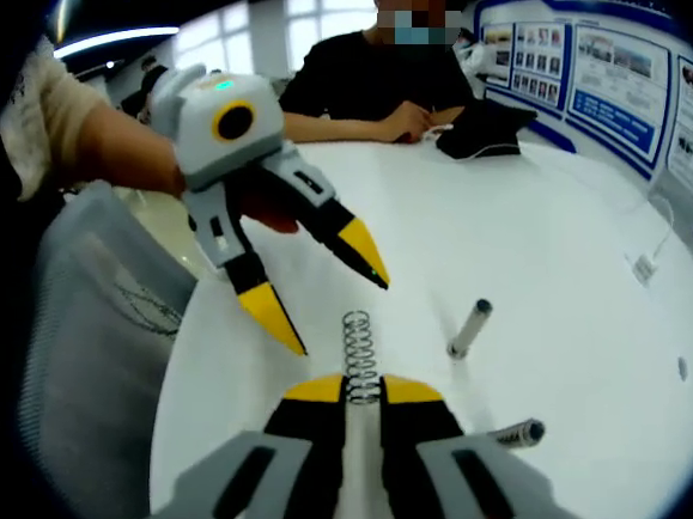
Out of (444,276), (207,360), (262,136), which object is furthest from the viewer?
(444,276)

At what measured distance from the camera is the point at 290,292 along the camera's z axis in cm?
22.0

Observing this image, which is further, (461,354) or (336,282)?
(336,282)

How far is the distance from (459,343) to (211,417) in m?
0.188

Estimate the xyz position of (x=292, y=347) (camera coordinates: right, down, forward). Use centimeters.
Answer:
(-3.0, 4.8, 13.1)

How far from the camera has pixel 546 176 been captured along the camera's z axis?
377 mm

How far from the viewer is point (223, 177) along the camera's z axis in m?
0.152

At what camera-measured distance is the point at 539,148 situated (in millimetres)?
507

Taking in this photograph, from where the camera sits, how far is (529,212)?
0.937 feet

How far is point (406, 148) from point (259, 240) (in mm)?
345

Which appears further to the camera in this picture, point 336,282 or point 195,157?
point 336,282

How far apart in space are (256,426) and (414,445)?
0.429 feet

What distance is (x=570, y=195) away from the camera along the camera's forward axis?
32.4 cm

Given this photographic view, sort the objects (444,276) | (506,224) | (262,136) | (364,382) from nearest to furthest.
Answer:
(364,382), (262,136), (444,276), (506,224)

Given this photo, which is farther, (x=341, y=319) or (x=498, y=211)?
(x=498, y=211)

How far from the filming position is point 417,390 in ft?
0.272

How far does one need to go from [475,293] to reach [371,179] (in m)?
0.232

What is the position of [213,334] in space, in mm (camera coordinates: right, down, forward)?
(-117, 65, 191)

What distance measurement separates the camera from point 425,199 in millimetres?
315

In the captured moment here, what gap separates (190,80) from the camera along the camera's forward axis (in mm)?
110

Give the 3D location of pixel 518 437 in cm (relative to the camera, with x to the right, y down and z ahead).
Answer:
(8.0, 8.6, 7.6)

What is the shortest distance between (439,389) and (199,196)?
0.208m

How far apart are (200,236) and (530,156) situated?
67.1 centimetres
